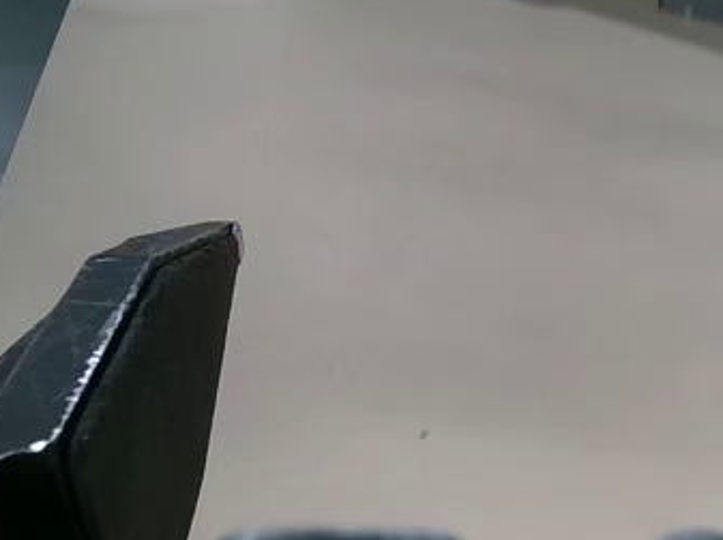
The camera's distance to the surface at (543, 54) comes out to 350 millimeters.
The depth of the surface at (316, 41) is 341 millimeters.
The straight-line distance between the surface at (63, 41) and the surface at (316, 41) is 95 millimeters.
